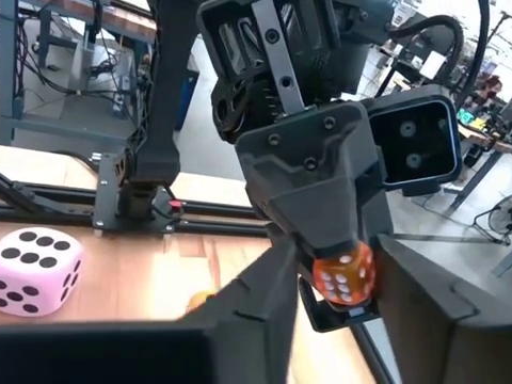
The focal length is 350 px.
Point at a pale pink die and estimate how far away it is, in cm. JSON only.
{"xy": [27, 282], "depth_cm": 38.5}
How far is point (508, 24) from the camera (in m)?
3.667
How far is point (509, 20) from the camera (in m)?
3.680
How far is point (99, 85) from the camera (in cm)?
211.7
